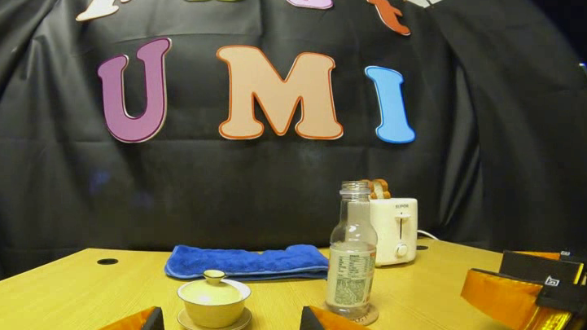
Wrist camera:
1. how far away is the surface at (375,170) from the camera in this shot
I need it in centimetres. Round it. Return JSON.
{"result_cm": 74}
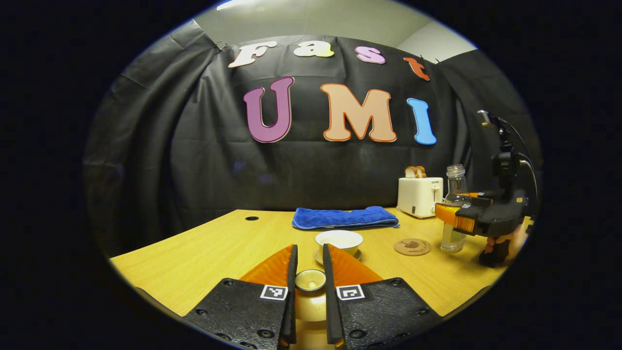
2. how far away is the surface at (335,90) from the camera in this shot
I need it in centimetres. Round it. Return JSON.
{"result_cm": 57}
